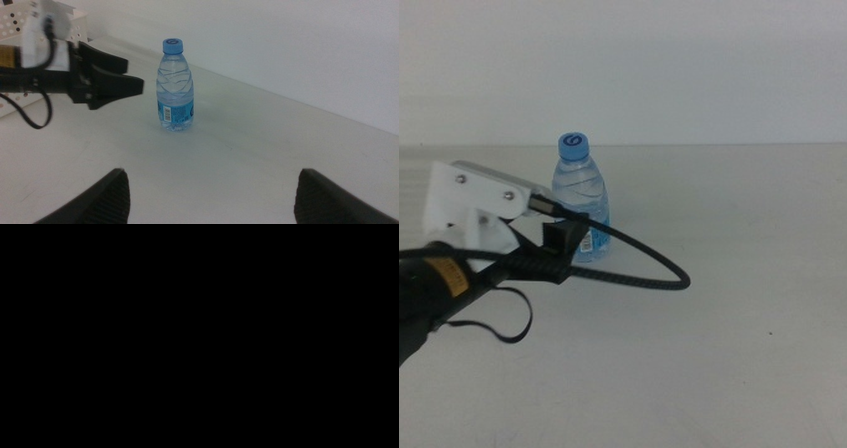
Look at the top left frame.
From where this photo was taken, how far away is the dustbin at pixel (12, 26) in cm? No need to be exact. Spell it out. Sixty-four centimetres.
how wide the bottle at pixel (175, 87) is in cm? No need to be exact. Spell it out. Six centimetres.
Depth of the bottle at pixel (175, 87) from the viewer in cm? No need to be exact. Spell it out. Forty-six centimetres.
